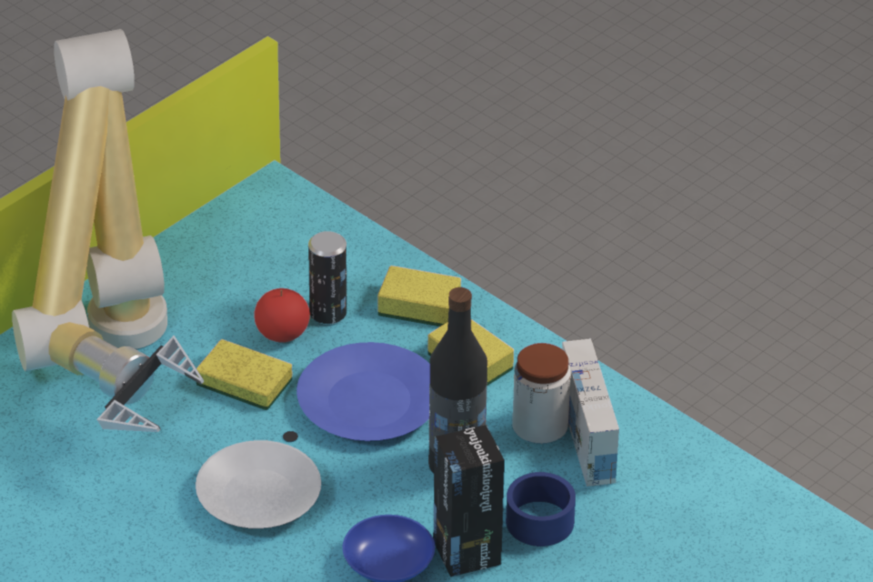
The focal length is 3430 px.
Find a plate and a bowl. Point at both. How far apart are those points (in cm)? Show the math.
Plate: at (366, 391), depth ≈ 471.4 cm
Bowl: at (388, 547), depth ≈ 448.7 cm
Difference across the image ≈ 20.1 cm
Depth difference = 471.4 - 448.7 = 22.7 cm
Total distance = √(difference across the image² + depth difference²) = √(20.1² + 22.7²) = 30.3 cm
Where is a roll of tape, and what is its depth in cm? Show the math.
Pixel: (536, 525)
Edge pixels: (540, 472), (540, 546)
Span in pixels = 546 - 472 = 74 px
True span ≈ 10.3 cm
Distance = focal length × true span / span in pixels = 3430 × 10.3 / 74 = 477.4 cm
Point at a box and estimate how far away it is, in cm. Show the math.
Pixel: (468, 500)
Edge pixels: (434, 500), (503, 501)
Span in pixels = √((503 - 434)² + (501 - 500)²) = 69 px
True span ≈ 9.4 cm
Distance = focal length × true span / span in pixels = 3430 × 9.4 / 69 = 467.3 cm
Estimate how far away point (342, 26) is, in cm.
671.6
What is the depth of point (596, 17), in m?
6.748
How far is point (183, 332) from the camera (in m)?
4.807
